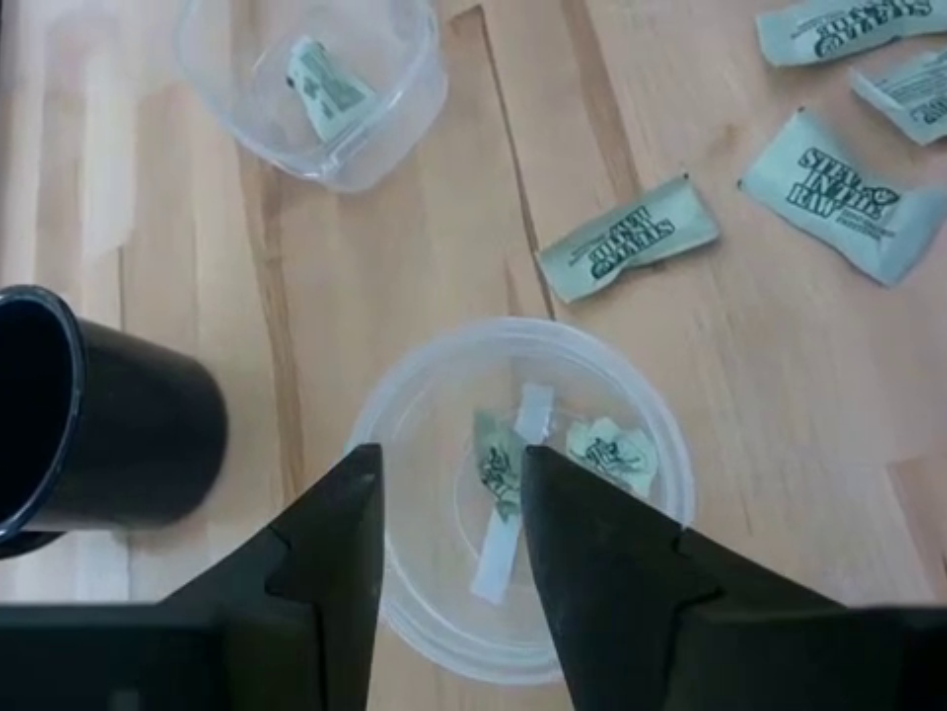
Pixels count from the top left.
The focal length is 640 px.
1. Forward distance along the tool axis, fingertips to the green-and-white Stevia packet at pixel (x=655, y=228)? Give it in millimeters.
142 millimetres.
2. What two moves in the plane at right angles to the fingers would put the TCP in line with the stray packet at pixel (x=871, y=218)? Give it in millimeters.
Right 142 millimetres; up 29 millimetres.
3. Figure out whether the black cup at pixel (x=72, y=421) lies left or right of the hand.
Left.
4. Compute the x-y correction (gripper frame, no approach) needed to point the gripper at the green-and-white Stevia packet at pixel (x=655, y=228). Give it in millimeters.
Right 85 millimetres; up 21 millimetres.
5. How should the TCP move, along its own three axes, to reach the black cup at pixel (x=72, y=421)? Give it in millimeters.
Left 124 millimetres; down 41 millimetres; forward 106 millimetres.
